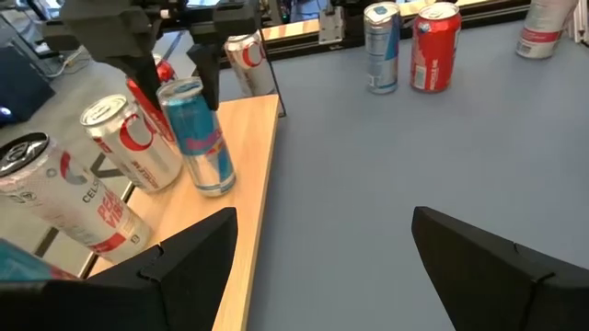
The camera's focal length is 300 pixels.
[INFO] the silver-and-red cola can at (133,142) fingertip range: 12.3 inches.
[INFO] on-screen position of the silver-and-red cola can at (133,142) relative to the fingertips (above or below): Above.
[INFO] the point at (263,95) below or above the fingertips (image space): Above.
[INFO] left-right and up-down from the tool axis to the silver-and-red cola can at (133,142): Left 7.9 inches, down 1.4 inches.
